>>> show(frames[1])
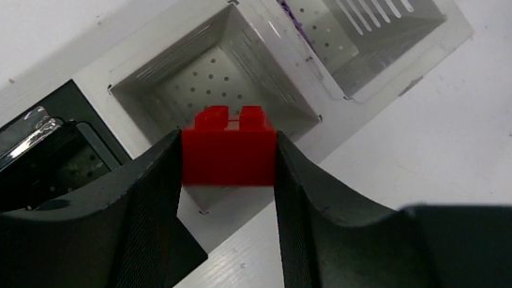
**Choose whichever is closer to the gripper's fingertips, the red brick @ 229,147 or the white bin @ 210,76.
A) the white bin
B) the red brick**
B

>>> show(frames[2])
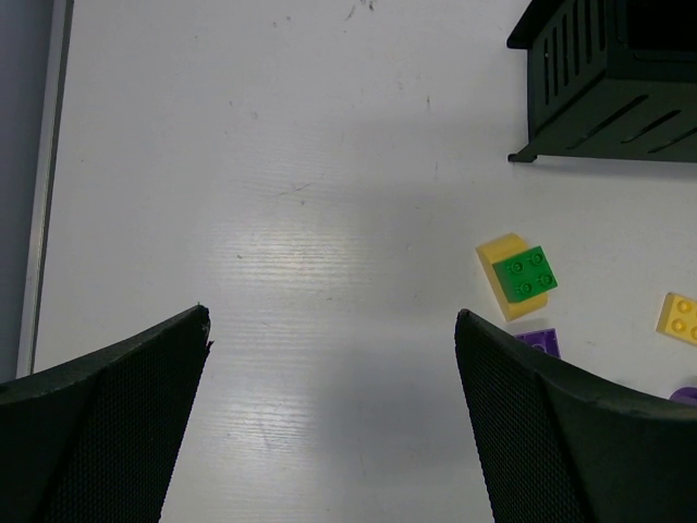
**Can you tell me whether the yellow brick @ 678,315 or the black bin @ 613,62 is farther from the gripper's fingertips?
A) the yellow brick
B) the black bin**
A

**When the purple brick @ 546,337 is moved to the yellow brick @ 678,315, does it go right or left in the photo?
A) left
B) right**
B

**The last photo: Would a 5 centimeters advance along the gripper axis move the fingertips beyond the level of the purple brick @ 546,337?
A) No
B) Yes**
A

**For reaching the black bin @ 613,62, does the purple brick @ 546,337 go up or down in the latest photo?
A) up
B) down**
A

